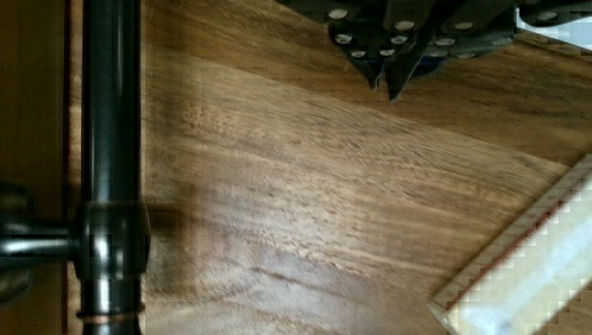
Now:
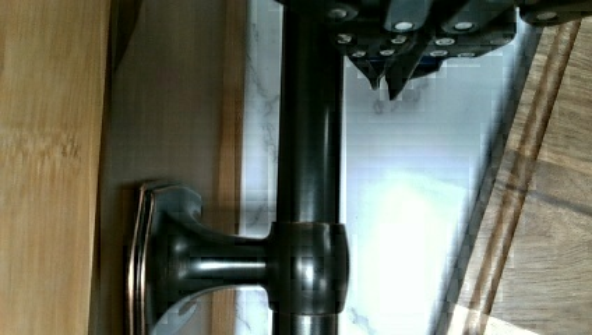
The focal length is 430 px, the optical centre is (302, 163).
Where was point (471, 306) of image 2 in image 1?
out of view
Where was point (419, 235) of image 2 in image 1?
out of view
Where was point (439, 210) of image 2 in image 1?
out of view
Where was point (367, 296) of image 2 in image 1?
out of view
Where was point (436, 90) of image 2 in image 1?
out of view
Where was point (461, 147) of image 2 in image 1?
out of view
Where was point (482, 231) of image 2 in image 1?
out of view
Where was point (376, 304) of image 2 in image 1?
out of view
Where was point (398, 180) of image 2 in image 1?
out of view
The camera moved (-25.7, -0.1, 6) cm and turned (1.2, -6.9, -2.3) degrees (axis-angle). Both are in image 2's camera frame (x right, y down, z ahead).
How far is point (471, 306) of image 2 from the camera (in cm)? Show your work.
Same point in image 1: out of view, so can't triangulate
Depth by eye ≈ 19.8 cm
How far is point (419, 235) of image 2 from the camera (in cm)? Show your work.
Same point in image 1: out of view, so can't triangulate
Depth by eye ≈ 20.7 cm
